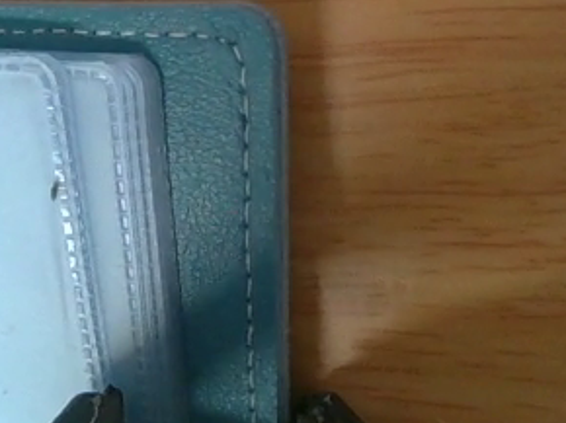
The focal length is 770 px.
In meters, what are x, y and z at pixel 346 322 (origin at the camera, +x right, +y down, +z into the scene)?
(0.007, 0.013, 0.091)

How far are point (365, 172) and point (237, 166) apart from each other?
1.4 cm

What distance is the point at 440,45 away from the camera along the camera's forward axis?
7.6 centimetres

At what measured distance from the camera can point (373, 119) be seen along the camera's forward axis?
8.1 cm

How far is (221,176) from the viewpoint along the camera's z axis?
0.278 feet

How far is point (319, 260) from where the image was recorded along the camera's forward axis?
90 millimetres

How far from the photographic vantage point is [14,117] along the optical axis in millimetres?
85

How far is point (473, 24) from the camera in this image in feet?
0.245

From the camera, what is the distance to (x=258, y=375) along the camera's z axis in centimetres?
9.2

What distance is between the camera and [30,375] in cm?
9.8

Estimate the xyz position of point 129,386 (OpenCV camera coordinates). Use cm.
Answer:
(-1.9, 2.1, 9.4)

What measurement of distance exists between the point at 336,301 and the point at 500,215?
0.021m

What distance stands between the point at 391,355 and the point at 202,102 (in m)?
0.036

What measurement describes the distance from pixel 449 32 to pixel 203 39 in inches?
0.99

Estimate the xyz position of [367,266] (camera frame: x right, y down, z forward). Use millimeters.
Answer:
(9, 6, 88)

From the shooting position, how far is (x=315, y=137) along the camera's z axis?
84 mm

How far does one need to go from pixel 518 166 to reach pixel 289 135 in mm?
24
